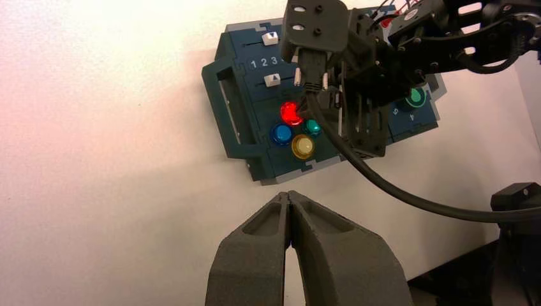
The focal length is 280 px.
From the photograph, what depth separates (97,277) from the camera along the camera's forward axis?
355mm

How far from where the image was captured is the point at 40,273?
1.106 ft

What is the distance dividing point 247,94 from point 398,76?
0.615ft

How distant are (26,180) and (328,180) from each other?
42.9cm

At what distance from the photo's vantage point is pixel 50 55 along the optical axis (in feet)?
1.222

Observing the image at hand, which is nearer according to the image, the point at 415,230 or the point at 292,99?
the point at 292,99

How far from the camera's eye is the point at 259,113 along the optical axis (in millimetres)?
360

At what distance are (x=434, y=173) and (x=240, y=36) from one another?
1.506 ft

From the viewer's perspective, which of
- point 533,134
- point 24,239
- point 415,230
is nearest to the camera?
point 24,239

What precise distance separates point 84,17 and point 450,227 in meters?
0.731

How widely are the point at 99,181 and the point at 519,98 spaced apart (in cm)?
90.6

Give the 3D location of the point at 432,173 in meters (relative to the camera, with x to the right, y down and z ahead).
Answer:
(0.327, 0.040, 0.551)

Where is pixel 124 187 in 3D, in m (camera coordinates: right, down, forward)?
(-0.201, 0.047, 0.378)

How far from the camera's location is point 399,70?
0.748 feet

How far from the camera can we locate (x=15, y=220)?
337mm

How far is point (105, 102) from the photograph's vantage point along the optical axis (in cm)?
38.5

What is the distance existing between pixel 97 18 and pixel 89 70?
80 mm

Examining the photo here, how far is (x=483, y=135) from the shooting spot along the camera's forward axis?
61.0 centimetres

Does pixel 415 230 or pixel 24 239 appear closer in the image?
pixel 24 239

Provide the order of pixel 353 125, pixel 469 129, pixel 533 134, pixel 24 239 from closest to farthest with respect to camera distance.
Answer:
pixel 353 125
pixel 24 239
pixel 469 129
pixel 533 134

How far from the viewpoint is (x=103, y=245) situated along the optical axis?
361mm

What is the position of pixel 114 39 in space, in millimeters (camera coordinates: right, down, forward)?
(-227, -167, 400)
